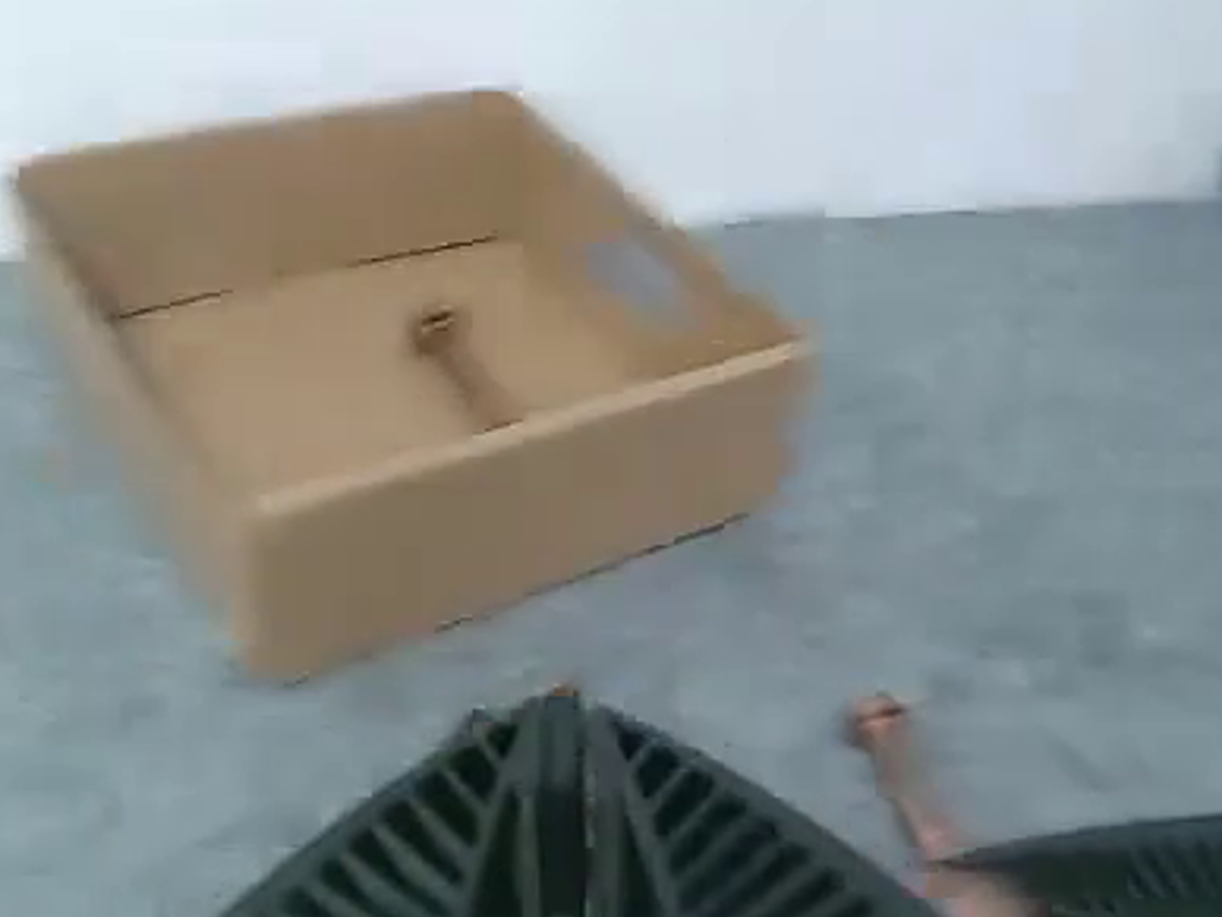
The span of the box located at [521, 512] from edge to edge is one hundred ninety-nine millimetres.
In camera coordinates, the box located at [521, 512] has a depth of four hundred millimetres.
